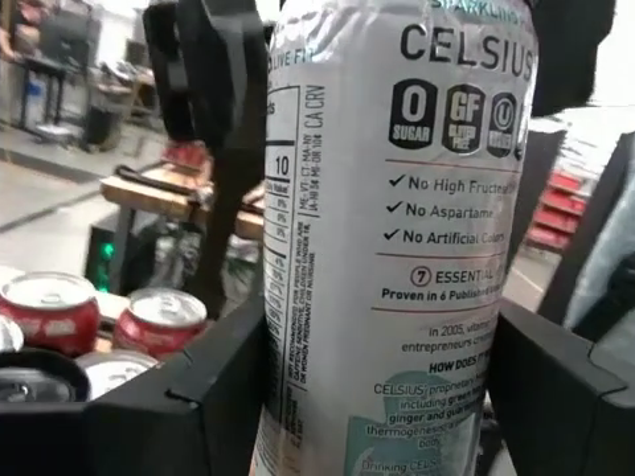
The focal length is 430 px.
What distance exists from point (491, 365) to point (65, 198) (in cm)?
429.9

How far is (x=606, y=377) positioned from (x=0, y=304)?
1.037ft

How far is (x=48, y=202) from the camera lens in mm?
3591

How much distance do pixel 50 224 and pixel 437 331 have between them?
374.7cm

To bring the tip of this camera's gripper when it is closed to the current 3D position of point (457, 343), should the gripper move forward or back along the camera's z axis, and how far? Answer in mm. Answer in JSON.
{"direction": "back", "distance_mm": 32}

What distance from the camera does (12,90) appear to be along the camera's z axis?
4.855 metres

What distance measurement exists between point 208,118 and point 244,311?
12.3cm

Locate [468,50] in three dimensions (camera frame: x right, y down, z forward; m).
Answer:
(0.024, -0.030, 0.067)

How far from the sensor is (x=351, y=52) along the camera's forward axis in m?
0.069

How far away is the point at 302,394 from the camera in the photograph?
0.263ft

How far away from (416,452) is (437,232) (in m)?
0.042

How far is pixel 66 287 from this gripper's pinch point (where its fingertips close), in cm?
27.1

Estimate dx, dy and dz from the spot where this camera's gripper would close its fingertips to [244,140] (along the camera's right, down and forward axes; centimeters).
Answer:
(-4.6, -6.2, 7.7)

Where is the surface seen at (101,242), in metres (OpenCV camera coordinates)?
(-1.030, 0.022, 2.080)

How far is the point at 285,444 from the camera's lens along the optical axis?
0.085 meters

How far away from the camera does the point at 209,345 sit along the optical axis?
77 millimetres

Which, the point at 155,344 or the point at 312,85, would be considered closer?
the point at 312,85

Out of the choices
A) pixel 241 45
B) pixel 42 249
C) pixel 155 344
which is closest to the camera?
pixel 241 45

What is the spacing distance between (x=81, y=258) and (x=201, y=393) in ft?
10.563

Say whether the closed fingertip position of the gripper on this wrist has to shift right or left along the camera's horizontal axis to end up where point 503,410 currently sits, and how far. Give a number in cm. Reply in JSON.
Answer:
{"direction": "right", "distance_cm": 2.2}

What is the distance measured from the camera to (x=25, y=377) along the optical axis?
17.1 centimetres

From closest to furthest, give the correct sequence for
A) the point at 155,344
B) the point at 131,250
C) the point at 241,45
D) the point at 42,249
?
the point at 241,45
the point at 155,344
the point at 131,250
the point at 42,249

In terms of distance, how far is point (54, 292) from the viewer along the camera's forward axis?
0.292 meters

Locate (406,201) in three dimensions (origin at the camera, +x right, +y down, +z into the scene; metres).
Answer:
(0.015, -0.006, 0.071)

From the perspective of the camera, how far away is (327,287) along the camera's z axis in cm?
7.5

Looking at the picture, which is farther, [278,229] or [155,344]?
[155,344]
